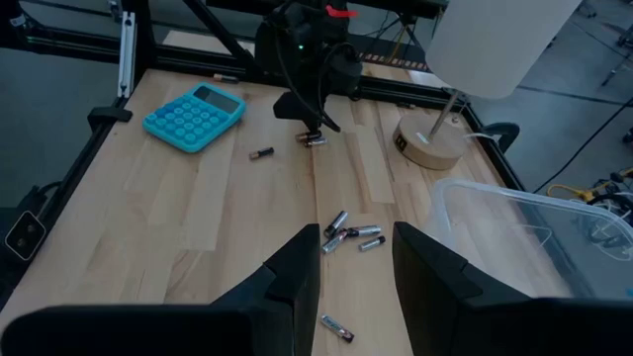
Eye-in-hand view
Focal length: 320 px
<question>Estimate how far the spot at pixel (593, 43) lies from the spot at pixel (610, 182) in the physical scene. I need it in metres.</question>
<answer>3.48</answer>
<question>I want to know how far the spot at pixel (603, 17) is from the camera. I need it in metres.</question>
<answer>4.34</answer>
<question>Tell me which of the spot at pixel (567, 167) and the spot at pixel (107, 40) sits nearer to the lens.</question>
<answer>spot at pixel (107, 40)</answer>
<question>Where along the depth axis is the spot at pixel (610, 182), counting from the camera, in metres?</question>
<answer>1.94</answer>
